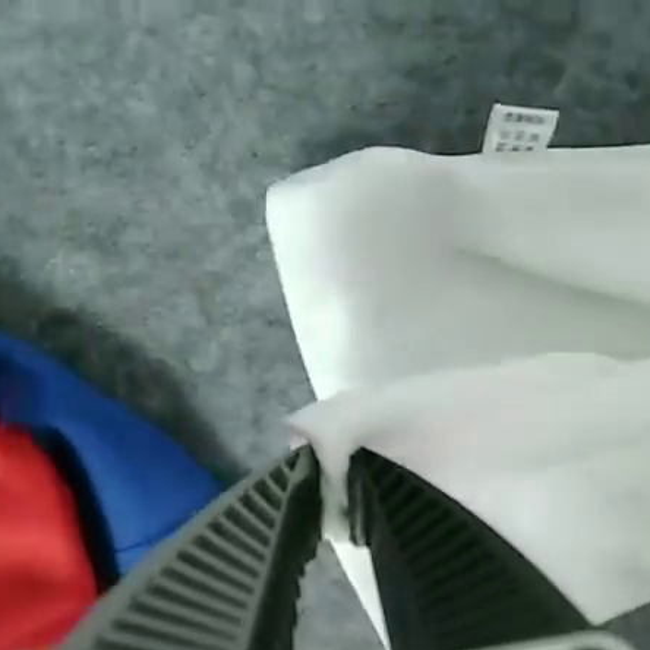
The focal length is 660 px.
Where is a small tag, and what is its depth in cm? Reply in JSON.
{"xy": [517, 128], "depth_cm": 16.4}
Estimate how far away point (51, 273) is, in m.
0.17
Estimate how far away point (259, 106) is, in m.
0.16
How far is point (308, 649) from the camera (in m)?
0.20
